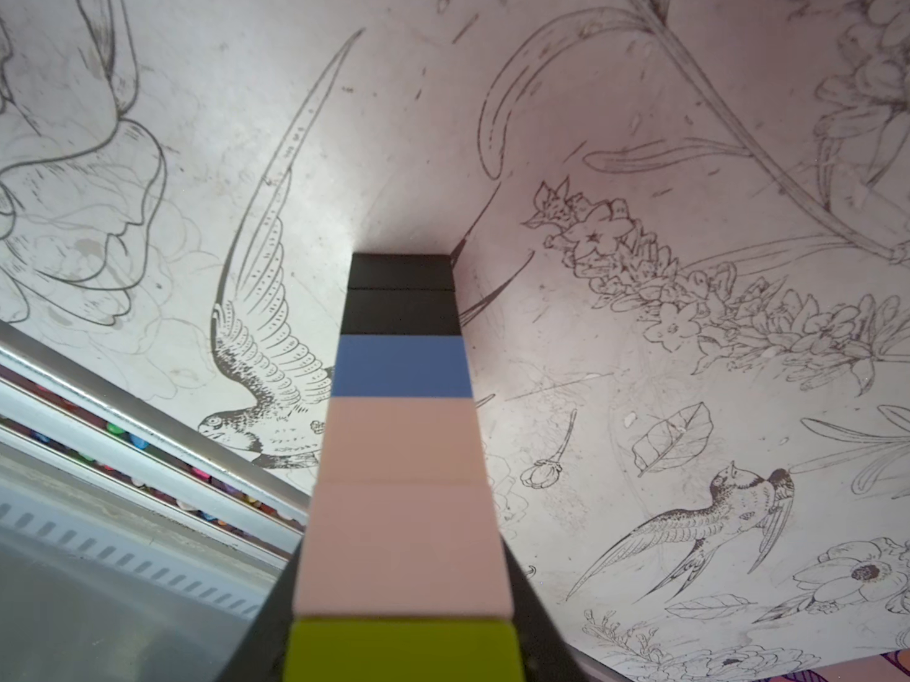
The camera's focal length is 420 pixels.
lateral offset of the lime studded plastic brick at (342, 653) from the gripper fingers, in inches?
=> left by 0.3 inches
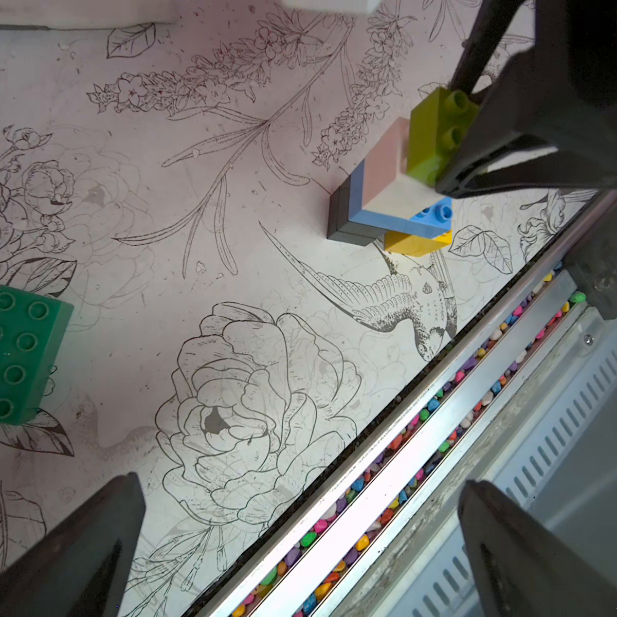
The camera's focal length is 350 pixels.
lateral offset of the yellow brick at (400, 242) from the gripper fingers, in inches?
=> right by 2.8 inches
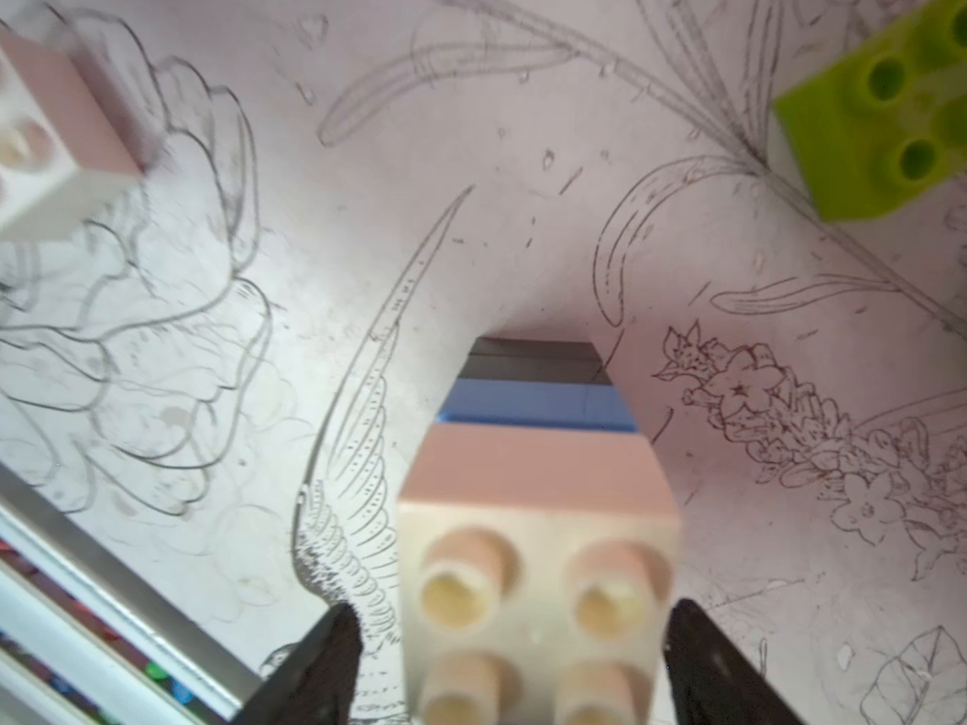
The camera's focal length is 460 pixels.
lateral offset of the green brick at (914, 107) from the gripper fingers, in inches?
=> right by 3.1 inches
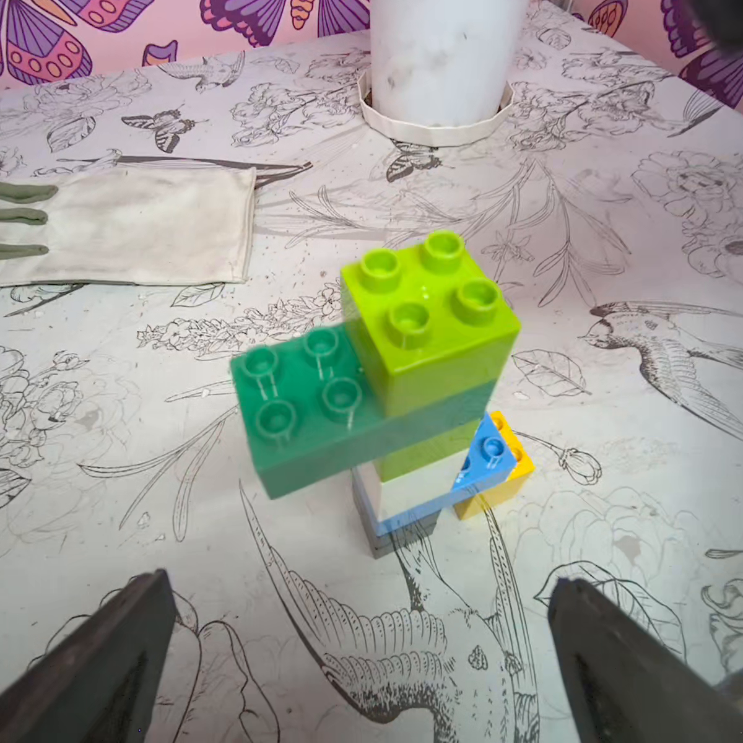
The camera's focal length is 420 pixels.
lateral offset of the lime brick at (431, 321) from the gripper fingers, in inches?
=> right by 0.6 inches
